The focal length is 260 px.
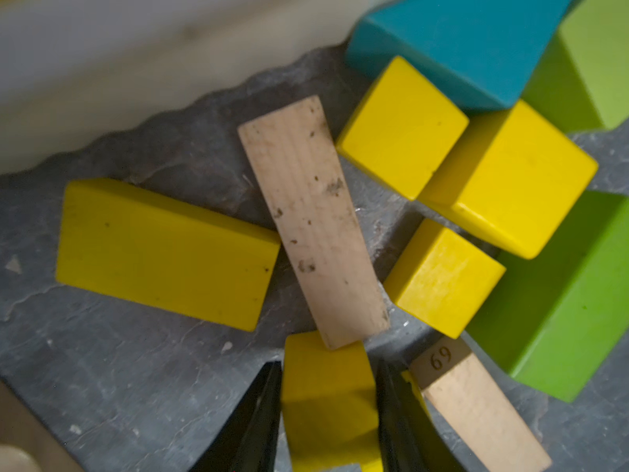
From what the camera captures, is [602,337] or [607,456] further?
[607,456]

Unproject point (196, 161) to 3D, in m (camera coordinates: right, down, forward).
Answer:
(-0.038, -0.023, 0.087)

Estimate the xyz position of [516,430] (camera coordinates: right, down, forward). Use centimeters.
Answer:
(8.4, 7.6, 10.8)

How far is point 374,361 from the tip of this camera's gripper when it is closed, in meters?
0.026

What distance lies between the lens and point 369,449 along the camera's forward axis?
0.083 metres

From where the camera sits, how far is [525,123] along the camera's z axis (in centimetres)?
6.1

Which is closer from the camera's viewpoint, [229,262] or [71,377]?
[229,262]

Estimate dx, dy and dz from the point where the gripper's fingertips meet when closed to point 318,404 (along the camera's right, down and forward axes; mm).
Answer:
(-3, -1, -16)

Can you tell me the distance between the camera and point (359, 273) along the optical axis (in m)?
0.085

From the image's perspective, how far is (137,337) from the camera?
103 mm

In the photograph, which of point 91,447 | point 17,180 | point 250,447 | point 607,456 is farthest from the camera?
point 607,456

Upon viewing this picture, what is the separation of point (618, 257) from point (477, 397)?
0.066 m

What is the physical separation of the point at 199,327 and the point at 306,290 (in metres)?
0.047

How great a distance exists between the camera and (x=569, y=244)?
0.077m

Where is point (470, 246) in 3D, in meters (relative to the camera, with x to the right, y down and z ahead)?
(0.052, 0.003, 0.085)

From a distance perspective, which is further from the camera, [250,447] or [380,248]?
[380,248]

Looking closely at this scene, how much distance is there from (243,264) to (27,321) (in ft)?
0.277

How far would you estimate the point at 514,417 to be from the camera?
0.347 feet

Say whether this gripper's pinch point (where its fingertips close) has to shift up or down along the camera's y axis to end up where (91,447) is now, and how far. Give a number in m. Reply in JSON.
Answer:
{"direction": "down", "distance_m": 0.034}

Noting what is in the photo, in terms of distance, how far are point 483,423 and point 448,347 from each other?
0.032 metres

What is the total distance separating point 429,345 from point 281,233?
8.0 cm

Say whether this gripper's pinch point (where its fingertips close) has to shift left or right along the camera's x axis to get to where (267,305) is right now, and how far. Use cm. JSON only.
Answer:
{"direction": "left", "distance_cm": 2.2}

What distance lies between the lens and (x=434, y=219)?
0.097m

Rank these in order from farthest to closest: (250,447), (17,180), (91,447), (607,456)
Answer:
(607,456) > (91,447) > (17,180) > (250,447)

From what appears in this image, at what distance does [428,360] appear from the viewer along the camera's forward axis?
10.9 centimetres

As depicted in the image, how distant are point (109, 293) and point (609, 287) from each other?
0.493ft

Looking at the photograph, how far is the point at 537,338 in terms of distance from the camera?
7.9 cm
